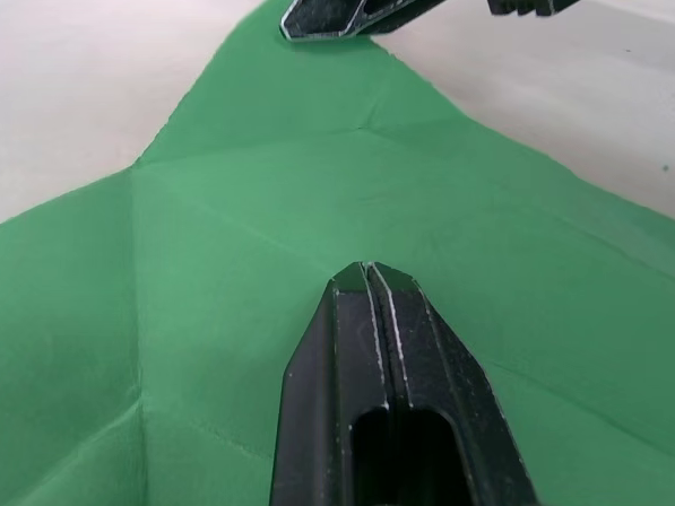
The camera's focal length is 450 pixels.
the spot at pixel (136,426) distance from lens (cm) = 8.2
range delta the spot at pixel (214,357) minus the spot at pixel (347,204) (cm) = -3.0
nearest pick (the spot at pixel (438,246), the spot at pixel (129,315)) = spot at pixel (129,315)
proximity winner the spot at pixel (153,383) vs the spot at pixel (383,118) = spot at pixel (153,383)
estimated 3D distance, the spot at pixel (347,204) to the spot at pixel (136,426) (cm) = 7.0
